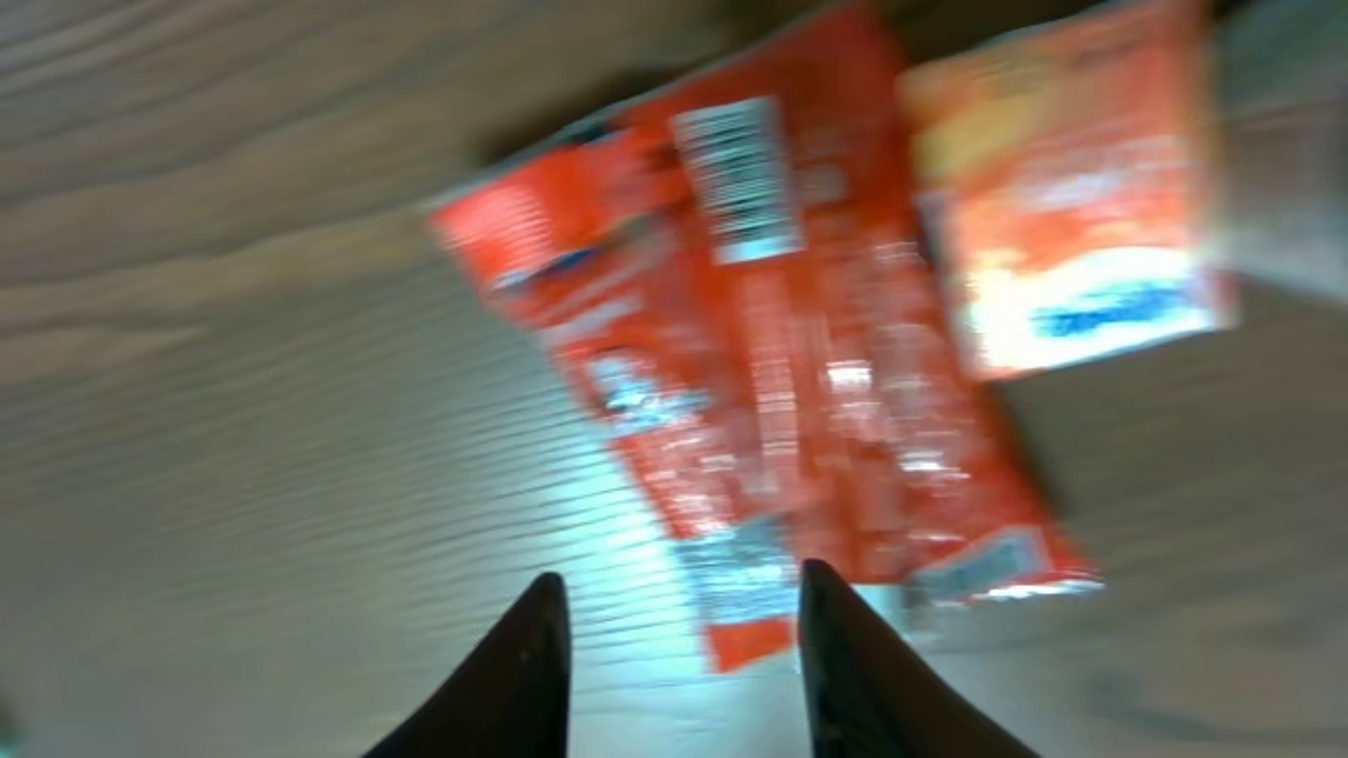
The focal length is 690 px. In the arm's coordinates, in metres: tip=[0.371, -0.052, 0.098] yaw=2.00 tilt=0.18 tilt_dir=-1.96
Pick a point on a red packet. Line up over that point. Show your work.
Red packet: pixel (801, 361)
Where the gripper would land: (709, 424)
Offset right in the image ≈ 0.021 m
Offset up in the image ≈ 0.018 m
Image right, in the arm's axes = (cos(yaw), sin(yaw)) = (cos(2.00), sin(2.00)) = (-0.416, 0.909)
Image up, in the arm's axes = (-sin(yaw), cos(yaw)) = (-0.909, -0.416)
Move = offset right · image right + offset up · image up = 0.021 · (-0.416, 0.909) + 0.018 · (-0.909, -0.416) = (-0.025, 0.012) m
New position = tip + move = (0.371, -0.052) + (-0.025, 0.012) = (0.346, -0.040) m
Length of the move = √((-0.025)² + 0.012²) = 0.028 m
Lined up to begin with (within 0.02 m)? 0.028 ≥ 0.02, so no
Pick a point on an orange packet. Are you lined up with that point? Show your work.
Orange packet: pixel (1064, 190)
Where the gripper would land: (709, 424)
Offset right in the image ≈ 0.075 m
Offset up in the image ≈ 0.057 m
Image right, in the arm's axes = (cos(yaw), sin(yaw)) = (cos(2.00), sin(2.00)) = (-0.416, 0.909)
Image up, in the arm's axes = (-sin(yaw), cos(yaw)) = (-0.909, -0.416)
Move = offset right · image right + offset up · image up = 0.075 · (-0.416, 0.909) + 0.057 · (-0.909, -0.416) = (-0.083, 0.044) m
New position = tip + move = (0.371, -0.052) + (-0.083, 0.044) = (0.288, -0.008) m
Length of the move = √((-0.083)² + 0.044²) = 0.094 m
Lined up (within 0.02 m)? 0.094 ≥ 0.02, so no
